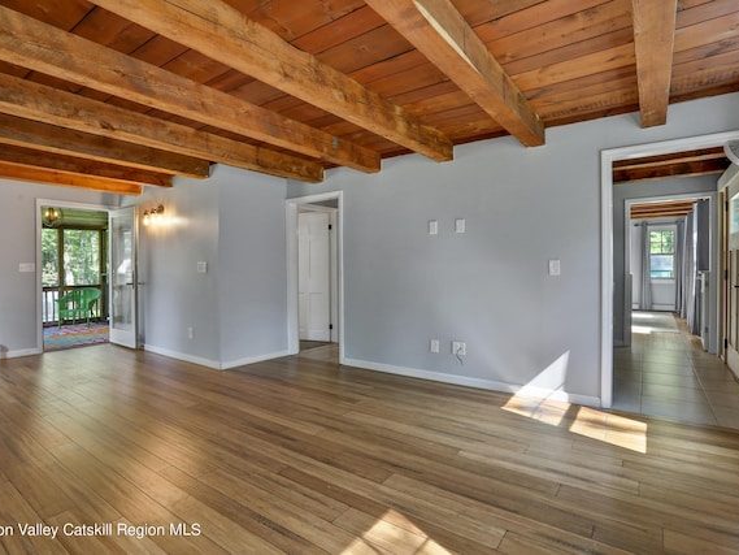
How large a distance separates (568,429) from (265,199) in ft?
13.2

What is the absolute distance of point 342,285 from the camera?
4762mm

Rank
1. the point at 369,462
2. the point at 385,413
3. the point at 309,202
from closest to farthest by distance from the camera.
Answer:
the point at 369,462
the point at 385,413
the point at 309,202

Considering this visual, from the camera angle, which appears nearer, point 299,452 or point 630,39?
point 630,39

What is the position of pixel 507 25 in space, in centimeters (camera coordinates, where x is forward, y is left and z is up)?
(199, -67, 123)

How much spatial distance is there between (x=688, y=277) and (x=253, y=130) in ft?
26.3

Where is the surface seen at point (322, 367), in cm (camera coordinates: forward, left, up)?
(473, 54, -103)

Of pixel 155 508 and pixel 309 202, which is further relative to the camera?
pixel 309 202

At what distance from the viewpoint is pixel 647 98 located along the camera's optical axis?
250cm

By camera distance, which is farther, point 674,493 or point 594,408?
point 594,408

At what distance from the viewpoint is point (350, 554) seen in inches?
65.4

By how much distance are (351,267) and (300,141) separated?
66.1 inches

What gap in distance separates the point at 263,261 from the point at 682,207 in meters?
7.78

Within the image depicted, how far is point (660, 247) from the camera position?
10.4 metres

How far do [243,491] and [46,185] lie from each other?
18.5 feet

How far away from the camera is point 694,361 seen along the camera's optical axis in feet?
15.8

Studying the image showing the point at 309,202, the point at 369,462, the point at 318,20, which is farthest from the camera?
the point at 309,202

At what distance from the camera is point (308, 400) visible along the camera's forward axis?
3.55 metres

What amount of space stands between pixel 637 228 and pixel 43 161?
472 inches

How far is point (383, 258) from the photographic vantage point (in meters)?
4.43

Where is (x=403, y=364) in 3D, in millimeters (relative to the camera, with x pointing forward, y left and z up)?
(4348, -358, -921)

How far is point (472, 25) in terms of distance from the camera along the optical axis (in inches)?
78.1

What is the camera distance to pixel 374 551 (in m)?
1.68
